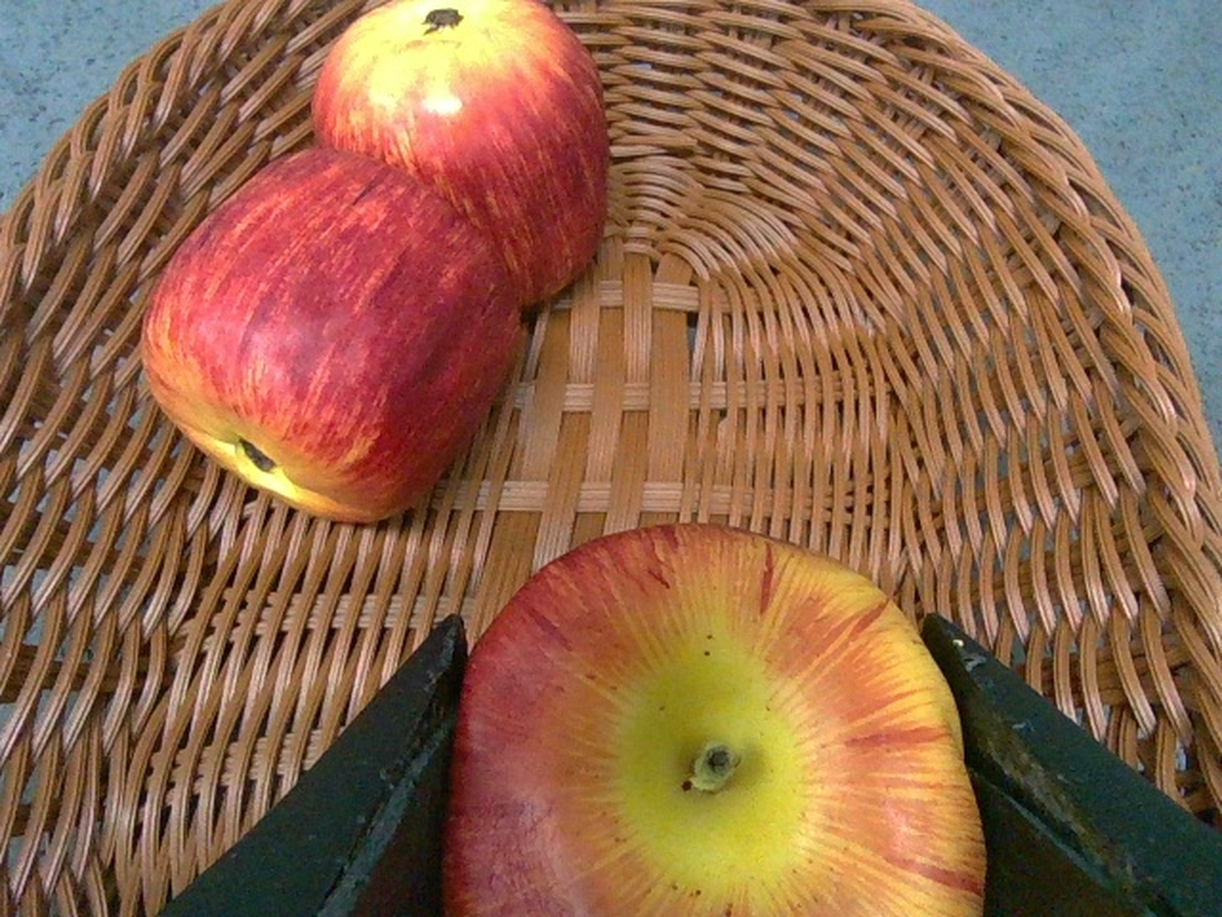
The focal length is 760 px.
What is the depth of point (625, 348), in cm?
20.8
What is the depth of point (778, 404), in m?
0.20
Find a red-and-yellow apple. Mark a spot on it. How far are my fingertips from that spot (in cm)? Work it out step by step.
Where the fingertips would meet: at (677, 630), depth ≈ 10.2 cm
Red-and-yellow apple: at (716, 734), depth ≈ 7.9 cm
Forward = object depth - fingertip depth = 7.9 - 10.2 = -2.3 cm
Right of the fingertips ≈ 0.2 cm
Down from the fingertips ≈ 0.6 cm
Total distance = sqrt(forward^2 + right^2 + down^2) = sqrt((-2.3)^2 + 0.2^2 + 0.6^2) = 2.4 cm
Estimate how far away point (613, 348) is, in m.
0.21
